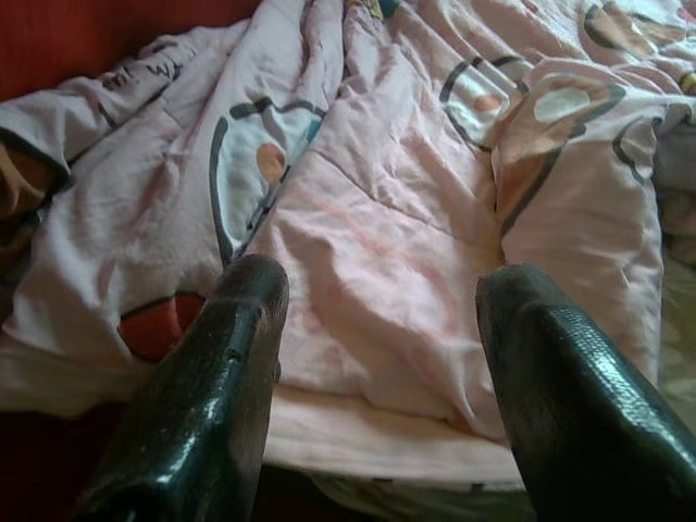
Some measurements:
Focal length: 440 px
Question: Find the depth of pixel (556, 97).
Answer: 14.8 inches

Question: Who's farther from the camera here, pixel (562, 215) or pixel (215, 16)?
Answer: pixel (215, 16)

Question: How far does the camera sit from pixel (202, 355)?
Answer: 2.5 inches

Question: How far would I have to move to get from pixel (562, 215) to pixel (202, 355) in a straight line?
Answer: 11.2 inches

Question: Pixel (224, 47): less than 7 inches from camera? True or false?
Answer: false

Question: Depth reading at pixel (386, 24)?
Answer: 22.0 inches

Question: Measure how far pixel (215, 16) and pixel (386, 24) are from each other.
Answer: 9.0 inches

